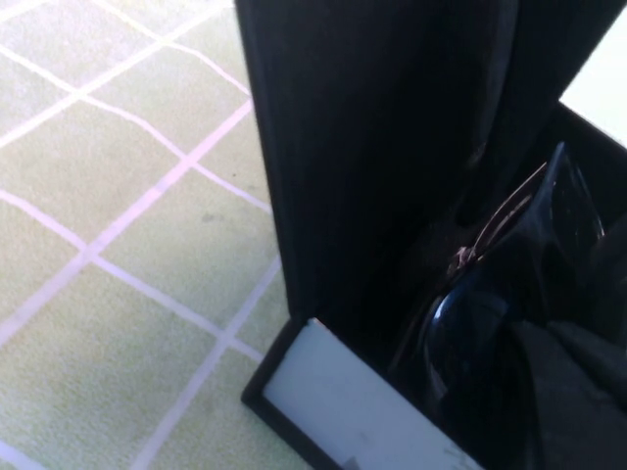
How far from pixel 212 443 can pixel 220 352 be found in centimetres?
2.1

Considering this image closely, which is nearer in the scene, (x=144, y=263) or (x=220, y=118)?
(x=144, y=263)

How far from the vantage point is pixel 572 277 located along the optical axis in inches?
5.19

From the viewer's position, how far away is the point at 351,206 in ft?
0.362

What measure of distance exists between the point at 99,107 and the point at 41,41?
31 mm

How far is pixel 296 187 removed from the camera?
0.094 m

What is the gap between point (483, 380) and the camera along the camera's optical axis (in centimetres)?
11.2

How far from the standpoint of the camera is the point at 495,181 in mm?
154

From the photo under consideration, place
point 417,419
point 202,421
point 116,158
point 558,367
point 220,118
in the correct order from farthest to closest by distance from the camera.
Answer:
point 220,118 → point 116,158 → point 202,421 → point 417,419 → point 558,367

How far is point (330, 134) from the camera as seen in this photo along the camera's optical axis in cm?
9.6

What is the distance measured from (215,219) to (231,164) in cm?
2.4

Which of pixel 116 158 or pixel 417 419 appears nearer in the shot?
pixel 417 419

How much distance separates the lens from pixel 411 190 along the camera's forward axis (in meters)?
0.132

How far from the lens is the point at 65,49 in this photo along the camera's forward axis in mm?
185

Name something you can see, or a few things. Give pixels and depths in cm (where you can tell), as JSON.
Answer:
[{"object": "glasses", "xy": [509, 323]}, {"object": "case wall", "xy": [362, 175], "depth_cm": 11.0}]

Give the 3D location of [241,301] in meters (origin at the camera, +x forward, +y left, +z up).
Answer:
(0.151, 0.017, -0.015)

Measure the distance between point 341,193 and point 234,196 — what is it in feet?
0.243

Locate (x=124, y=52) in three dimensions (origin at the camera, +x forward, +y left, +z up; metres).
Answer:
(0.195, 0.060, 0.062)
